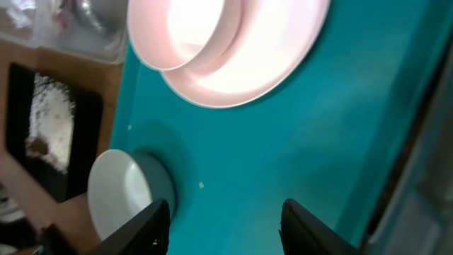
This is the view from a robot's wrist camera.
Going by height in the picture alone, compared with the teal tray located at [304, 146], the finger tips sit lower.
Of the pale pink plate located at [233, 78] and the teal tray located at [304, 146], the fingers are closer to the teal tray.
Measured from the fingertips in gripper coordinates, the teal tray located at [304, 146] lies 6.7 cm to the right, 2.4 cm down and 9.8 cm forward.
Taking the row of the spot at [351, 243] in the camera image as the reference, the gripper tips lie above it.
